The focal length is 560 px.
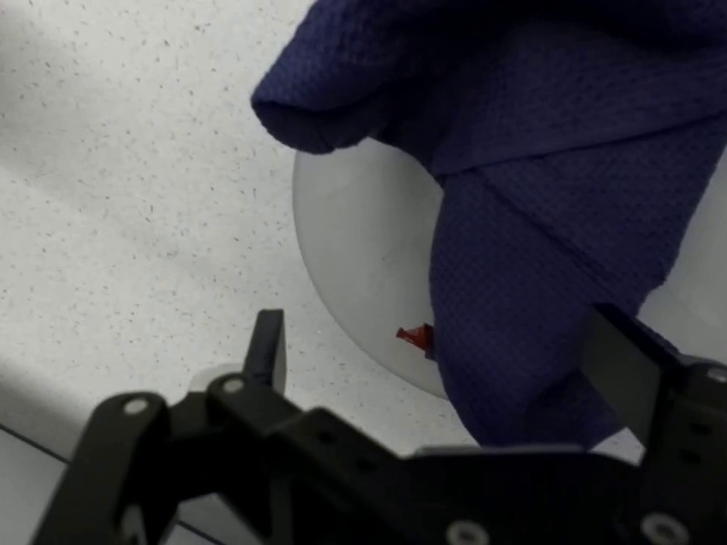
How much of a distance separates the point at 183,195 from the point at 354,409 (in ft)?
0.599

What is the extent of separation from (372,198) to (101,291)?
0.774ft

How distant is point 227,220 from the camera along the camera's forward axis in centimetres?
33.3

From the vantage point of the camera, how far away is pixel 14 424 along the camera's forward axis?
0.454m

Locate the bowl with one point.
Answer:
(363, 235)

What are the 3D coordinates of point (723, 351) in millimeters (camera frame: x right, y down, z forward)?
(139, 31, 224)

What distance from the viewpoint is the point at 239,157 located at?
313mm

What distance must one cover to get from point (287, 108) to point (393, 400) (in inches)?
9.42

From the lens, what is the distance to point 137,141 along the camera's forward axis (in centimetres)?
32.0

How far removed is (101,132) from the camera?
12.61 inches

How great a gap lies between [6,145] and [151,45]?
0.411 ft

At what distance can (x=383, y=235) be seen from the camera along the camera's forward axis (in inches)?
9.43

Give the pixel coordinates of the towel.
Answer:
[552,220]

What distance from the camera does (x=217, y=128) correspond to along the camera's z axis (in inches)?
12.10

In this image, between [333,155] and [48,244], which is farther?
[48,244]

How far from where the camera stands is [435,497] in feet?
0.250

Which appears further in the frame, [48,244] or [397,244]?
[48,244]

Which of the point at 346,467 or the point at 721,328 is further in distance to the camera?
the point at 721,328

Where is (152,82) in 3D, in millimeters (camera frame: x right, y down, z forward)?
(-117, -105, 302)
